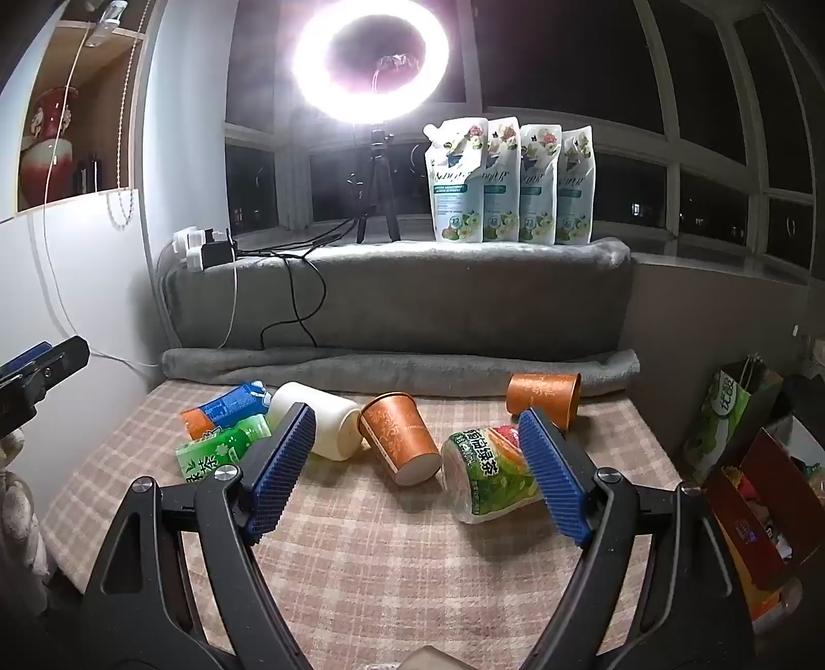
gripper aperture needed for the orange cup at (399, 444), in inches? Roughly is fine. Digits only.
2
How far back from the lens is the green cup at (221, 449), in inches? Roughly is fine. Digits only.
10
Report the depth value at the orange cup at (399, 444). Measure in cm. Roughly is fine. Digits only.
28
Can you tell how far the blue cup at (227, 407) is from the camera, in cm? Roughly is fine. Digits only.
32
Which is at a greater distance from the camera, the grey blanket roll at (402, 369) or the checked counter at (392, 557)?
grey blanket roll
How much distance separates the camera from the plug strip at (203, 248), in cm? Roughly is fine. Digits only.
45
